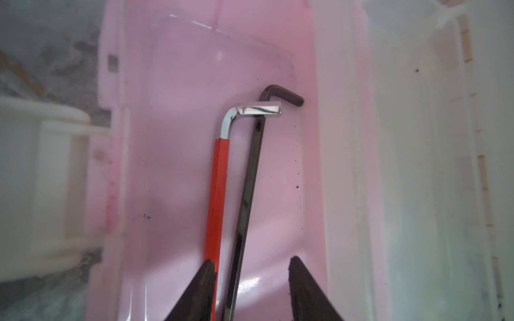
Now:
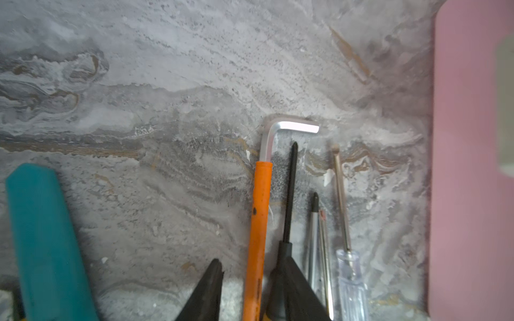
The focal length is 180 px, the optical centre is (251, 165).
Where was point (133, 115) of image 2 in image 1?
out of view
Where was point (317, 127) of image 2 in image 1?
moved
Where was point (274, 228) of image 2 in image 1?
moved
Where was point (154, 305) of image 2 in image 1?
out of view
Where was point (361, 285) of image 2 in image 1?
out of view
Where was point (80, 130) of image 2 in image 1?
out of view
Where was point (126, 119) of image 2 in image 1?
out of view
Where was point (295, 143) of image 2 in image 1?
moved
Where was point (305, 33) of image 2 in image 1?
out of view
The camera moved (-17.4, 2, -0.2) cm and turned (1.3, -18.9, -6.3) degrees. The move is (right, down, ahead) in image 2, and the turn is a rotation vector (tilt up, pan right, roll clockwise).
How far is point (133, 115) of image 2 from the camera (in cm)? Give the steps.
Match in image 1: out of view, so can't triangulate
Depth by eye ~ 12.3 cm
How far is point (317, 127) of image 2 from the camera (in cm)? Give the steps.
Match in image 1: it moved, so can't triangulate
Depth by eye ~ 13.5 cm
